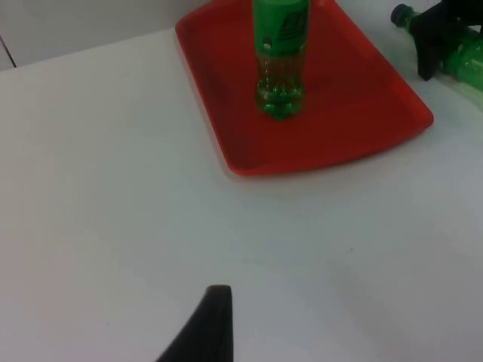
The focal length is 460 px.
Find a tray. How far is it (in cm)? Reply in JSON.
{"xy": [355, 113], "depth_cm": 58.5}
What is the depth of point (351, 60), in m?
0.66
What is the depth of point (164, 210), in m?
0.51
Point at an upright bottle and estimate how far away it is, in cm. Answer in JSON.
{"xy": [281, 61], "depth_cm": 51.9}
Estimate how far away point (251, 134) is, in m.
0.57
